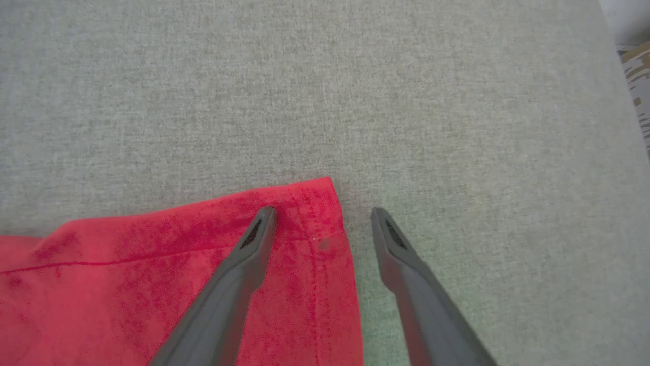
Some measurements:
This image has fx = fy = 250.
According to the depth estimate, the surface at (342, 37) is 12.7 centimetres from the camera.
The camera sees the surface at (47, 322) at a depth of 8.3 centimetres.
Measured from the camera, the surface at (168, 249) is 9.2 centimetres away.
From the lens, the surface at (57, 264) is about 8.7 centimetres away.
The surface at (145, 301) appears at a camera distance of 8.8 centimetres.
